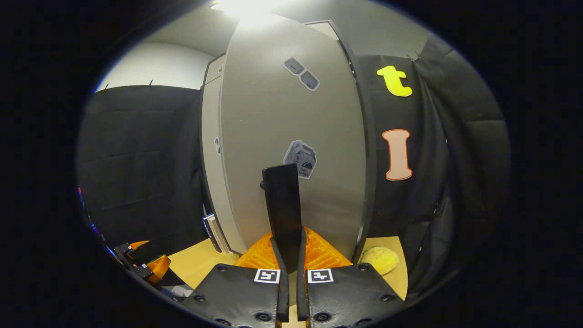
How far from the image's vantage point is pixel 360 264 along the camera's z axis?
0.065 metres

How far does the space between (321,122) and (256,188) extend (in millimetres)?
110

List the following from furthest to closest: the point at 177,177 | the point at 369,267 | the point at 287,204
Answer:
the point at 177,177 > the point at 287,204 > the point at 369,267

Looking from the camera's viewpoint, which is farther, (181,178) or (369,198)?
(181,178)

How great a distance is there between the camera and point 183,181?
488mm

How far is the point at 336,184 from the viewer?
0.154 metres

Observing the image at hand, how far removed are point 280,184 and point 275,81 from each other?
13.1 cm

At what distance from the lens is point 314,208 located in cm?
15.9

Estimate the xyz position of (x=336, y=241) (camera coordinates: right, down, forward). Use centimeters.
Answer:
(5.9, 11.1, 16.4)

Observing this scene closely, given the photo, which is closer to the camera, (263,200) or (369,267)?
(369,267)

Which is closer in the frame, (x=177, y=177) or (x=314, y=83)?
(x=314, y=83)

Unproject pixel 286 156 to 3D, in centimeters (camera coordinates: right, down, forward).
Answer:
(-0.6, -1.3, 15.4)

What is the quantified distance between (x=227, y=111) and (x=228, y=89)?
3.5cm

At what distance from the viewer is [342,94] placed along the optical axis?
140 mm

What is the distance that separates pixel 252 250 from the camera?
0.323ft

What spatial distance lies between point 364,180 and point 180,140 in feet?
2.112

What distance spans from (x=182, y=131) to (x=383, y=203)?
0.956m

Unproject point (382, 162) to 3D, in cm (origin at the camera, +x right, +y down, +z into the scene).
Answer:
(37.6, -2.4, 52.6)

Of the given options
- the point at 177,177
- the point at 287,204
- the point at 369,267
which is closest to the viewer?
the point at 369,267

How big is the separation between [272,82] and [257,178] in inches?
5.03

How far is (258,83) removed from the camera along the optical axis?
14.1 centimetres

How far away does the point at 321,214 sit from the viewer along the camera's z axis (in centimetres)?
16.0

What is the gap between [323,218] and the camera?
0.526 ft
